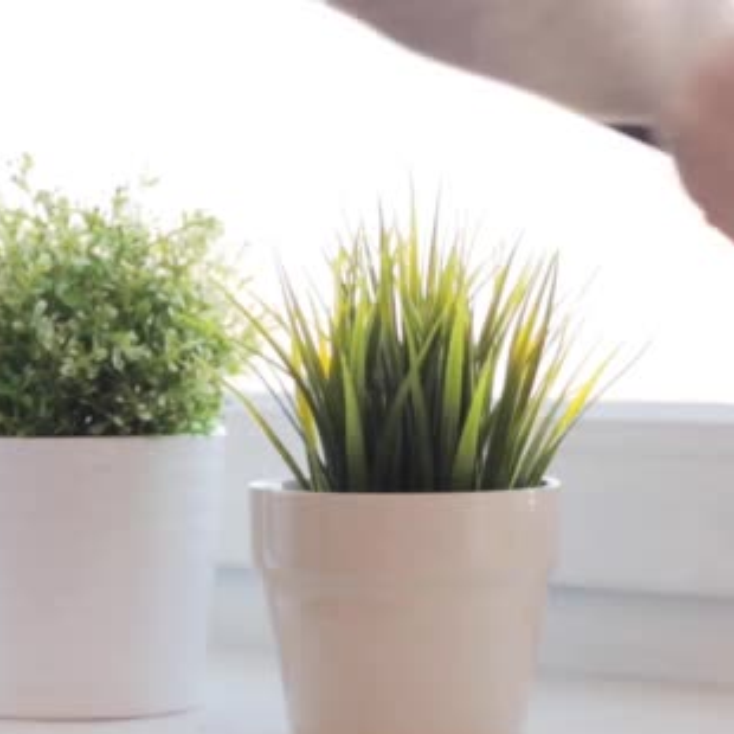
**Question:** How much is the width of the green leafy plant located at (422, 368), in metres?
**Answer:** Approximately 0.148 metres

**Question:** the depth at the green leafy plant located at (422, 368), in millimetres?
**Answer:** Approximately 1297 millimetres

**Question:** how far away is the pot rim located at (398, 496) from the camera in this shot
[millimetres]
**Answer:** Approximately 1273 millimetres

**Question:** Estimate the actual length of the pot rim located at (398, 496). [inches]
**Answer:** Approximately 5.2 inches

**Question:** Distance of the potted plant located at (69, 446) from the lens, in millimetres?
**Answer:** Approximately 1352 millimetres

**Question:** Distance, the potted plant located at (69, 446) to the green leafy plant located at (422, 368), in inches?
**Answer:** Approximately 6.3 inches

